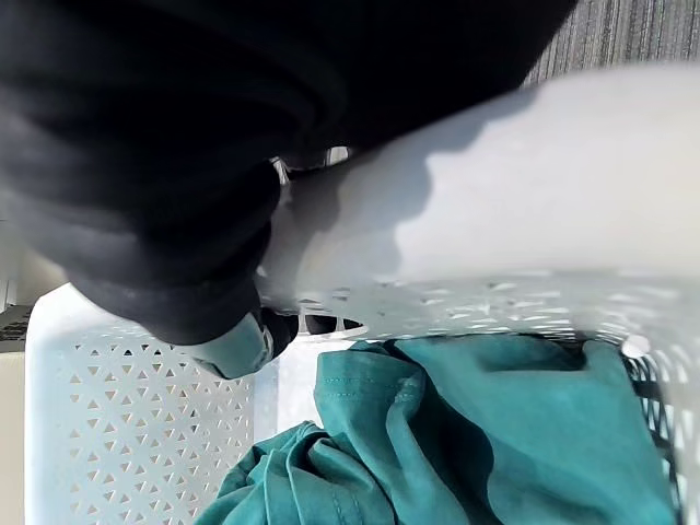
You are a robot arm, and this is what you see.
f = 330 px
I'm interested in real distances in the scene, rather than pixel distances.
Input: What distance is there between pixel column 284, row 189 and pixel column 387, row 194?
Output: 24 millimeters
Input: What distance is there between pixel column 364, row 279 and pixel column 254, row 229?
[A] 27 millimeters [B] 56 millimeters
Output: A
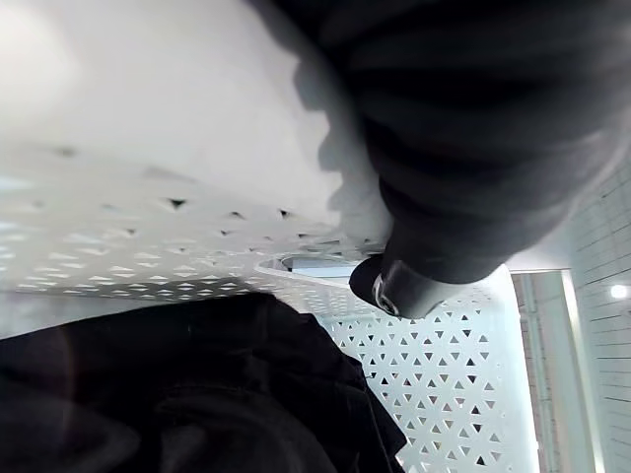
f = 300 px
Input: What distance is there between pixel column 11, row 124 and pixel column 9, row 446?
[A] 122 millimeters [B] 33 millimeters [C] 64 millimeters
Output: A
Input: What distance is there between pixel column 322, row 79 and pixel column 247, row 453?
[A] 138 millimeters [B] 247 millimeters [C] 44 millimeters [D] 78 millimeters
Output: A
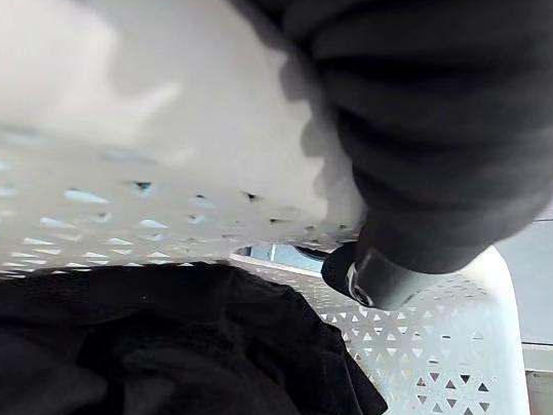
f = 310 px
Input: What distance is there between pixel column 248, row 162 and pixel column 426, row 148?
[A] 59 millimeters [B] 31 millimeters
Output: B
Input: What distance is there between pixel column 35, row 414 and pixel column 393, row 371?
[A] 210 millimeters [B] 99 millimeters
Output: A
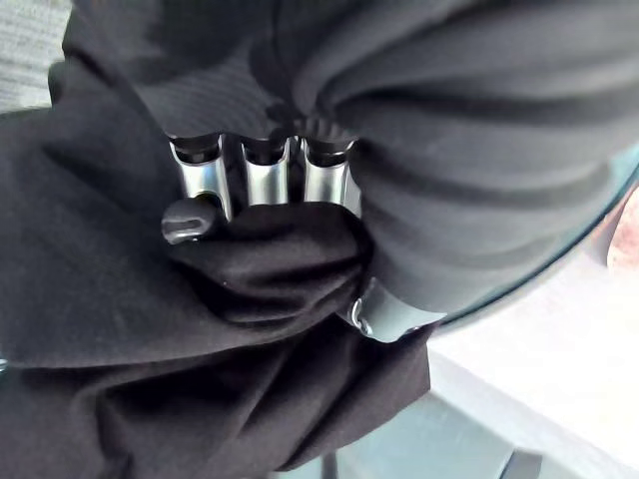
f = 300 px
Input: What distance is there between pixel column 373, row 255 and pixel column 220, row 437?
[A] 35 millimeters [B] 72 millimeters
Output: B
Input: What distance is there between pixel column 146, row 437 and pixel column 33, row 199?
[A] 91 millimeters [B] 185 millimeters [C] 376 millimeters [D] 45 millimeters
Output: A
